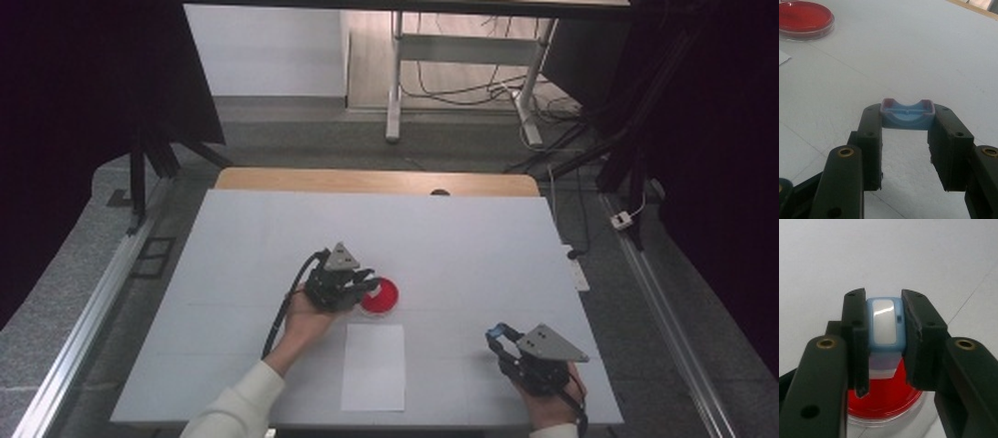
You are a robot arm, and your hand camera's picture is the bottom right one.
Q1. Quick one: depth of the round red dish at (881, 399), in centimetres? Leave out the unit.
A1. 14.3

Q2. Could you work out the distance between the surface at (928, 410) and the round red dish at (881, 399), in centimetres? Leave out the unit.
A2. 3.5

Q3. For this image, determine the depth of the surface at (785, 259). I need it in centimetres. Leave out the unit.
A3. 21.6

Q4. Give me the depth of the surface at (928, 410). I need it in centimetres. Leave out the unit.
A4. 15.7

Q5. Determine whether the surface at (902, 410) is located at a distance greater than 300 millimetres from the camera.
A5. no

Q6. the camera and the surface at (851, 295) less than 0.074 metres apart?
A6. no

